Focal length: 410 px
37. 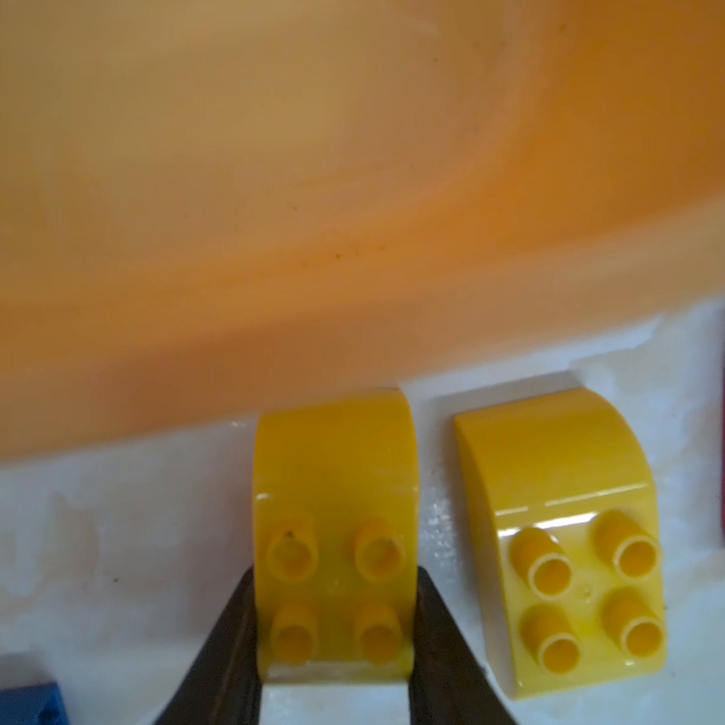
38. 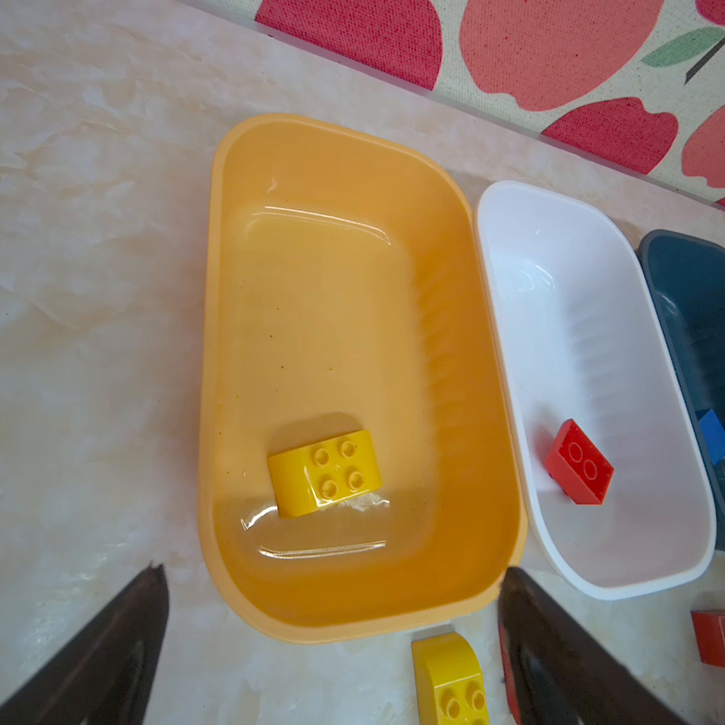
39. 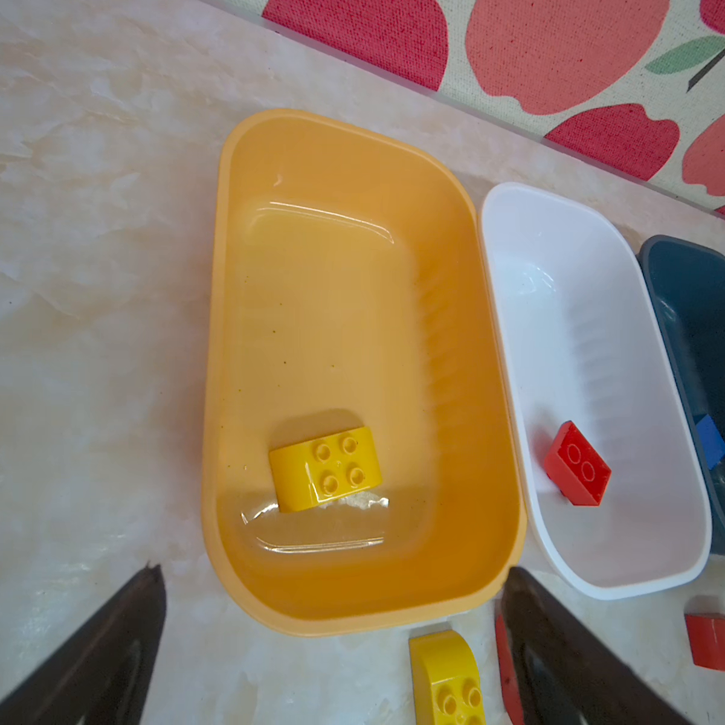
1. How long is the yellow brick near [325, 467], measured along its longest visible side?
around 6.0cm
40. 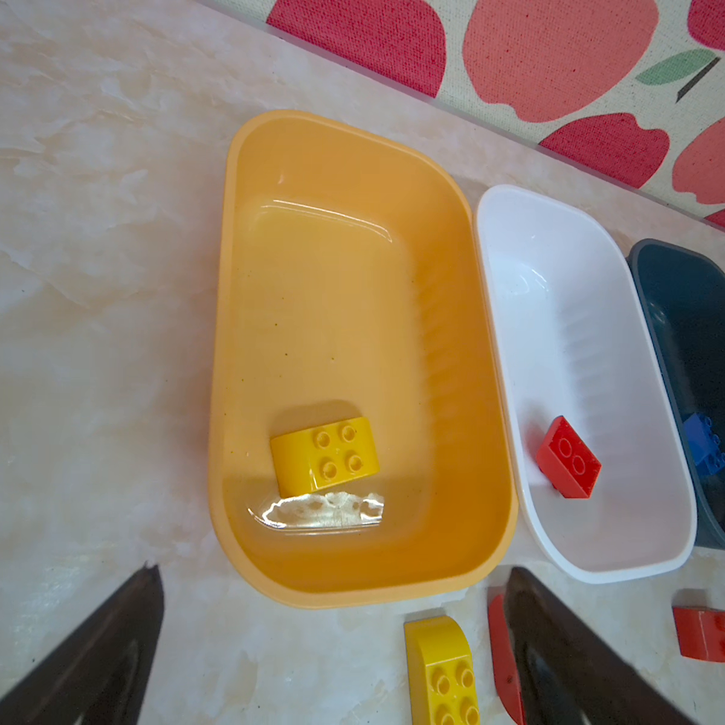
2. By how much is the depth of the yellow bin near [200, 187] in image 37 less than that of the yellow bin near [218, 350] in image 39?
9.0cm
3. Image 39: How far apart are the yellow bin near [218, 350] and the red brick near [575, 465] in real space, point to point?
around 26.3cm
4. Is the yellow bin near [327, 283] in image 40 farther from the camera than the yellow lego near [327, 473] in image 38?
yes
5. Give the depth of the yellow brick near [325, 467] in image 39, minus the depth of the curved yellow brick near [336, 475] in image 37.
14.4cm
